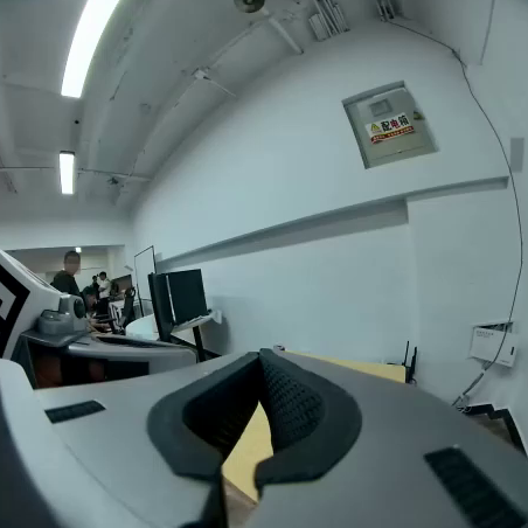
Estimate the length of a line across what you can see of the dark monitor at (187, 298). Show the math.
Actual size ≈ 44.9 cm
Endpoints: (183, 271), (191, 319)
Apparent size = √((191 − 183)² + (319 − 271)²) = 49 px
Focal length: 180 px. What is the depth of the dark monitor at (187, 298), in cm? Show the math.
Distance = focal length × actual size / apparent size = 180 × 44.9 / 49 = 164.9 cm
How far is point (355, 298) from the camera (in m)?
1.134
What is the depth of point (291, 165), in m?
1.210
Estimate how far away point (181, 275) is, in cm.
154.8
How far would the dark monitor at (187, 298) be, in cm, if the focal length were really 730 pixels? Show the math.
Distance = focal length × actual size / apparent size = 730 × 44.9 / 49 = 668.9 cm
